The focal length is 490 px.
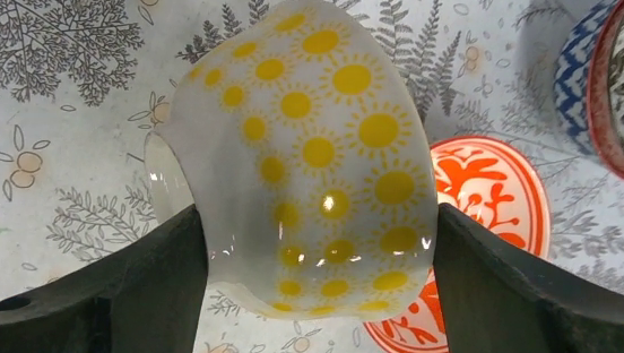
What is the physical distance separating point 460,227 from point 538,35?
0.231 m

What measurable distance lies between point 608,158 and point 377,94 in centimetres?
19.6

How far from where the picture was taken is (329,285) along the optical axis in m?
0.137

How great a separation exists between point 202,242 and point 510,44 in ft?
0.785

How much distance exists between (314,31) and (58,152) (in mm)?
141

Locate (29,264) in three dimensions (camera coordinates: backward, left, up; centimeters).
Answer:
(-22.4, 12.7, -3.9)

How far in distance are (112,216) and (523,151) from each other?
0.814 ft

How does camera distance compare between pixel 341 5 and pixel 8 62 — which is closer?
pixel 8 62

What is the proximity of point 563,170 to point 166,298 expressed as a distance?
303mm

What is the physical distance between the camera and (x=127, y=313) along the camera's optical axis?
8.8 centimetres

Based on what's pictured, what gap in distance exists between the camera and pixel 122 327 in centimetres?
8.7

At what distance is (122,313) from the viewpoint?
87 millimetres

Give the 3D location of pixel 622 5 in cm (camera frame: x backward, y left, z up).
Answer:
(-24.4, -16.1, 8.9)

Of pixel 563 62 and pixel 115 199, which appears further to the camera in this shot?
pixel 563 62

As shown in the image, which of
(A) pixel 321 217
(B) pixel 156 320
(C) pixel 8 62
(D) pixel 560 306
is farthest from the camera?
(C) pixel 8 62

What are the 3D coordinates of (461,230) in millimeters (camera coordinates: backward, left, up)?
(-118, -36, -13)

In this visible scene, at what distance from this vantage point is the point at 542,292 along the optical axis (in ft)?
0.263

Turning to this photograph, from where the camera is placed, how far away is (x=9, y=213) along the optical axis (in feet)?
0.710

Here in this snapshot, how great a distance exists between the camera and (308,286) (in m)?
0.137

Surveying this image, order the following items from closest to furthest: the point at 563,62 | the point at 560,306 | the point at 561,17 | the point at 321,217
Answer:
the point at 560,306 < the point at 321,217 < the point at 563,62 < the point at 561,17

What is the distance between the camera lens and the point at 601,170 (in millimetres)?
344

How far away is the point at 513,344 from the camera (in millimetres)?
86

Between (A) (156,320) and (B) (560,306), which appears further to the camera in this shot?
(A) (156,320)
